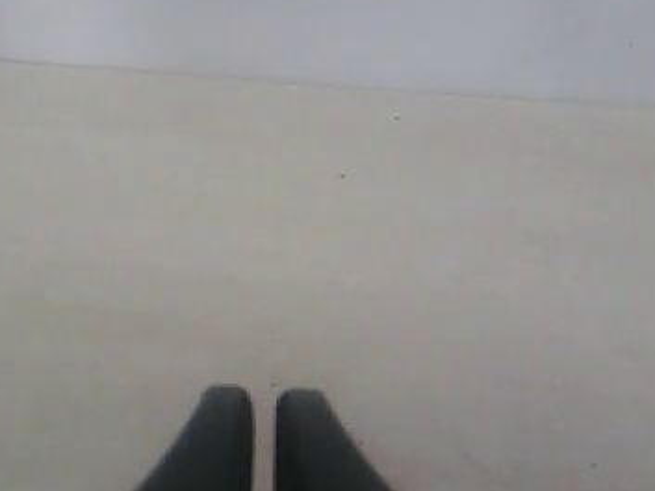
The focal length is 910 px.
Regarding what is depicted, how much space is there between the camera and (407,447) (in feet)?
1.220

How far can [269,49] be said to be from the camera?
25.96 inches

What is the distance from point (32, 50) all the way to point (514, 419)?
447mm

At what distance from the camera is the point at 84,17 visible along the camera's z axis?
0.640 m

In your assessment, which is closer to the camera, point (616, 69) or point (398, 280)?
point (398, 280)

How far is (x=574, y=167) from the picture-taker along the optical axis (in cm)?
60.0

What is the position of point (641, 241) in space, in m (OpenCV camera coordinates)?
(0.176, -0.002, 0.528)

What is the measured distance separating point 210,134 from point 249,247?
136 millimetres

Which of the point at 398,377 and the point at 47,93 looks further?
the point at 47,93

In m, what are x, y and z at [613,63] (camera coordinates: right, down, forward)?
(0.206, -0.132, 0.678)

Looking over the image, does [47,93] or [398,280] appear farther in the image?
[47,93]

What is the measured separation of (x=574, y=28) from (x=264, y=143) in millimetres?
244

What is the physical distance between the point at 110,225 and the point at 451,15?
0.301 metres

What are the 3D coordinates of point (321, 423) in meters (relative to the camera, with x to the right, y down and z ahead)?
(-0.001, 0.020, 0.100)

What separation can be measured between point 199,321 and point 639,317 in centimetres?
21.8

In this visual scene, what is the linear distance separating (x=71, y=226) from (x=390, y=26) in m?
0.288

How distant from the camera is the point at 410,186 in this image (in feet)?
1.830

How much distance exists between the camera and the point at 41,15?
638mm

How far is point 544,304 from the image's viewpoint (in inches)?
18.36

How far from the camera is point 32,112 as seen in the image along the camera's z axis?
595 mm

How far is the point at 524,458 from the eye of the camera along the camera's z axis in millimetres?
374
